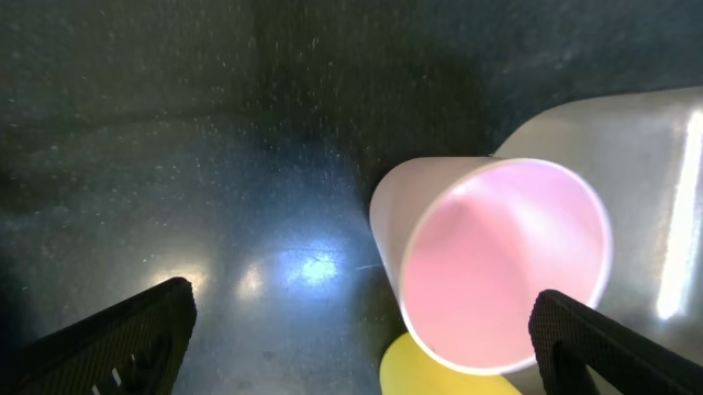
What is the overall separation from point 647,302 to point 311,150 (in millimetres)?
254

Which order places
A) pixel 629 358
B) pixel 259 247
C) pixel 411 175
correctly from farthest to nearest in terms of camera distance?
pixel 259 247 → pixel 411 175 → pixel 629 358

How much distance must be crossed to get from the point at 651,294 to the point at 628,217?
6.6cm

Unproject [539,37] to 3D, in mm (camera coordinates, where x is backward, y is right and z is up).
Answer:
(-189, 104, 86)

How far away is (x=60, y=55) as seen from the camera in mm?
153

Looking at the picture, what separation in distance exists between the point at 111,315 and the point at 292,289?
0.424 ft

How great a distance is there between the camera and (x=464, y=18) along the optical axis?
0.18m

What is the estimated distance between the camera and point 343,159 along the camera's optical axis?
18.9 centimetres

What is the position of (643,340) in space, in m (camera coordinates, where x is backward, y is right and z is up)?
(-0.068, 0.057, -0.027)

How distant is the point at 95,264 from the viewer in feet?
0.57

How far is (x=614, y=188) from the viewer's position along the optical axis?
21.6 centimetres

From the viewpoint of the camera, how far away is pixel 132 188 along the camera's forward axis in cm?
17.0

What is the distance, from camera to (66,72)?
15.5 centimetres

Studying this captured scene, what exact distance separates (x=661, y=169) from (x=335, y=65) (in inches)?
8.45

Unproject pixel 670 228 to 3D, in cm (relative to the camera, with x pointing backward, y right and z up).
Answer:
(-23.3, 21.5, -2.0)

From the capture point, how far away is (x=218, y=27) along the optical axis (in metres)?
0.16

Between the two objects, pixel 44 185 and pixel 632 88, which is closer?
pixel 44 185

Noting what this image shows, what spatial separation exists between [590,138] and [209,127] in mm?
211

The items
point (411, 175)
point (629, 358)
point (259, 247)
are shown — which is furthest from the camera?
point (259, 247)

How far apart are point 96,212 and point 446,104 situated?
18.4cm

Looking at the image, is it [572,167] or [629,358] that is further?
[572,167]

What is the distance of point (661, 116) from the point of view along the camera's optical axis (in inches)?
8.42

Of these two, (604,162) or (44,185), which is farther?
(604,162)
